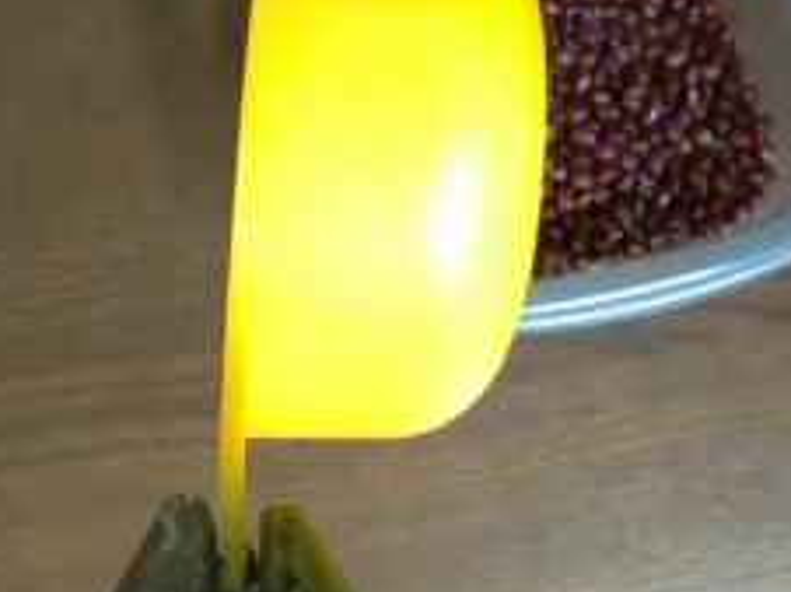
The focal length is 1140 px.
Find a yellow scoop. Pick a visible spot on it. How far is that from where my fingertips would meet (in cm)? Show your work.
Where the fingertips would meet: at (247, 558), depth ≈ 9.5 cm
Yellow scoop: at (393, 61), depth ≈ 9.9 cm
Forward = object depth − fingertip depth = 9.9 − 9.5 = 0.4 cm
Right of the fingertips ≈ 1.3 cm
Down from the fingertips ≈ -4.2 cm
Total distance = √(forward² + right² + down²) = √(0.4² + 1.3² + (-4.2)²) = 4.4 cm
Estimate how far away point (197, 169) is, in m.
0.385
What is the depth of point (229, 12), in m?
0.399
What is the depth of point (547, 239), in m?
0.337
